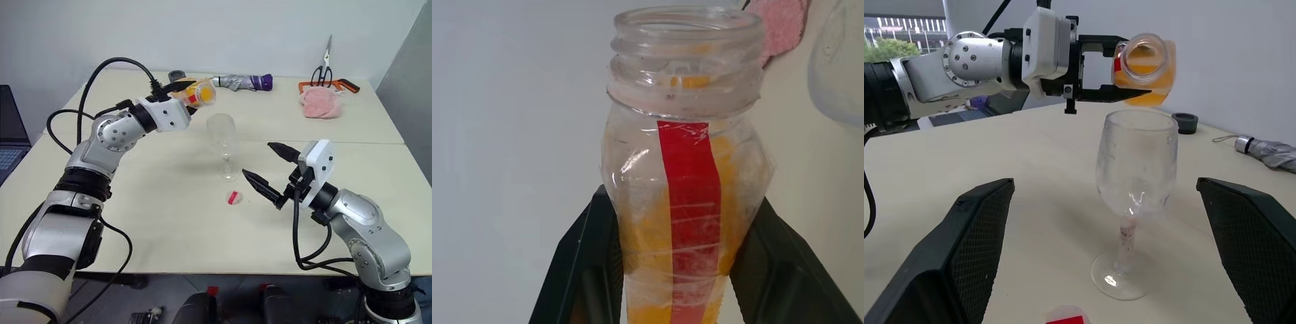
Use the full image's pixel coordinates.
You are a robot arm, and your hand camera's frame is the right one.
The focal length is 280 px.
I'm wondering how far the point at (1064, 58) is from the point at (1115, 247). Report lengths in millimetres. 226 millimeters
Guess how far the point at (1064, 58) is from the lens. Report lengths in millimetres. 232 millimeters
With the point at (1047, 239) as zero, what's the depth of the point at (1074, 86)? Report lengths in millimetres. -75 millimeters
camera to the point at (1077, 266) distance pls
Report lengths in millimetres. 307 millimeters
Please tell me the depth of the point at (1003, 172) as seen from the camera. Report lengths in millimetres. 491 millimeters
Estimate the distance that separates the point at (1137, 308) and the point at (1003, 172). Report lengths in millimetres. 323 millimeters
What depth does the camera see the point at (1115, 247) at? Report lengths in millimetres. 335 millimeters
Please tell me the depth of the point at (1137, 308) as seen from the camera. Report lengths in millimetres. 263 millimeters
